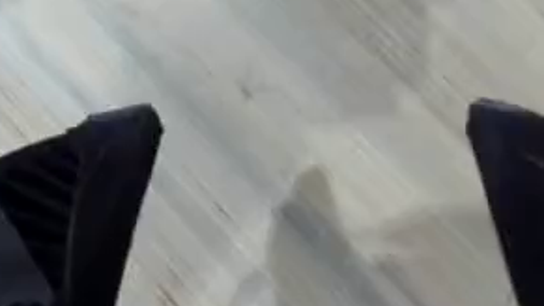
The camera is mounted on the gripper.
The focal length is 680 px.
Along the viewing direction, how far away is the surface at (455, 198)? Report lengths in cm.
The z-distance from the camera to the surface at (455, 198) is 41.6 centimetres.

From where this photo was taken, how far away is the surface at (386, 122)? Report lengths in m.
Looking through the camera, the surface at (386, 122) is about 0.424 metres away.

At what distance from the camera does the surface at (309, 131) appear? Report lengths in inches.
In this image, the depth of the surface at (309, 131) is roughly 17.1 inches.

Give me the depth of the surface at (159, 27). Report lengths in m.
Seen from the camera, the surface at (159, 27) lies at a depth of 0.452 metres.

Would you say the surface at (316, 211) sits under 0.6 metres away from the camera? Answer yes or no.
Yes

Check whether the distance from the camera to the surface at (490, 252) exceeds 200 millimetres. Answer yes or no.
Yes

